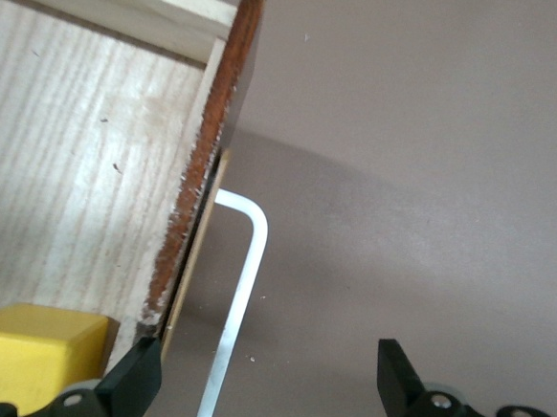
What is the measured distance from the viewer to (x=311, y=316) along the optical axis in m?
0.324

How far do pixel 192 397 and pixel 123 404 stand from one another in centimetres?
22.0

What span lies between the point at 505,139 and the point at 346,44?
17.6 cm

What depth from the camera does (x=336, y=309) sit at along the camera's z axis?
32.6cm

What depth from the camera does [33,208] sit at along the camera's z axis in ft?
0.666

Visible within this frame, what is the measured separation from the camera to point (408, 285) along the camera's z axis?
13.03 inches

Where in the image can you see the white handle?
(238, 291)

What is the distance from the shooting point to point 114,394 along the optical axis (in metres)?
0.114

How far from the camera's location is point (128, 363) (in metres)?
0.127

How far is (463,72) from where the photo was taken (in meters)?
0.348

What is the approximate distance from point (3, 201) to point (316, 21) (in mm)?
285

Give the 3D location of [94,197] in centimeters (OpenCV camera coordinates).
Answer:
(-10.0, -0.6, 20.5)

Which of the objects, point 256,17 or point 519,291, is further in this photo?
point 519,291

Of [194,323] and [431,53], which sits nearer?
[194,323]

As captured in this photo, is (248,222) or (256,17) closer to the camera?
(256,17)

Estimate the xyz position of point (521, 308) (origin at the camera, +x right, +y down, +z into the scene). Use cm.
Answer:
(22.8, 9.4, 33.5)

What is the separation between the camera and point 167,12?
17.5cm

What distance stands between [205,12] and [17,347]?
0.538 ft
